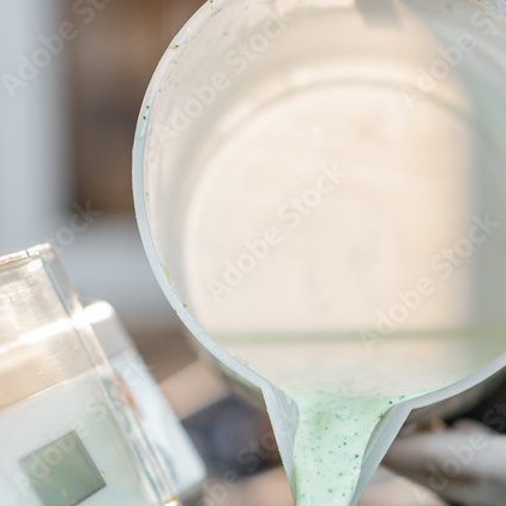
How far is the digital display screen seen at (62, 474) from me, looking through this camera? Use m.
Measured from the camera, the digital display screen seen at (62, 474) is 0.573 m away.

